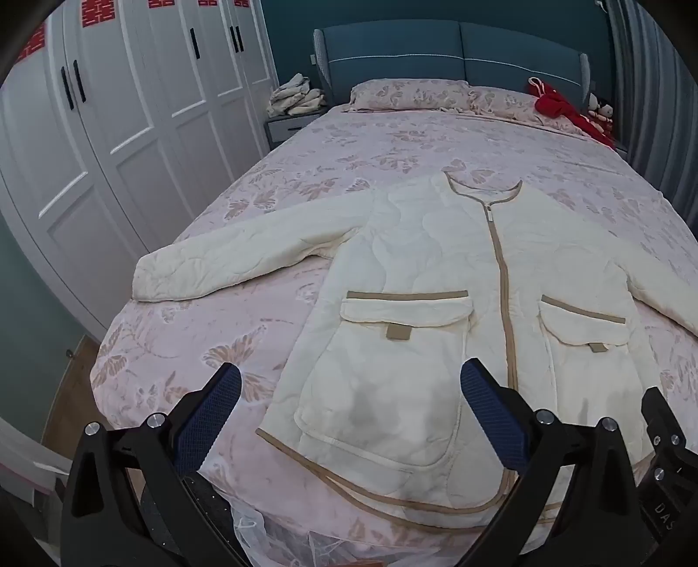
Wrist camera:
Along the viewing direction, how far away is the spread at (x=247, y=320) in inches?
Around 14.0 in.
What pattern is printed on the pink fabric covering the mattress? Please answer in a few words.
A leaf or floral pattern
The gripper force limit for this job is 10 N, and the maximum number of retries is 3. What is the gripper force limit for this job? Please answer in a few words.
10 N
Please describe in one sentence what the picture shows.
The picture shows a bedroom in which a garment is laid out on a bed, with white wardrobes to the left and black gripper parts in the foreground.
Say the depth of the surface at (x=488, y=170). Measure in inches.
23.5 in from the camera.
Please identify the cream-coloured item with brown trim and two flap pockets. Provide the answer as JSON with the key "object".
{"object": "jacket"}
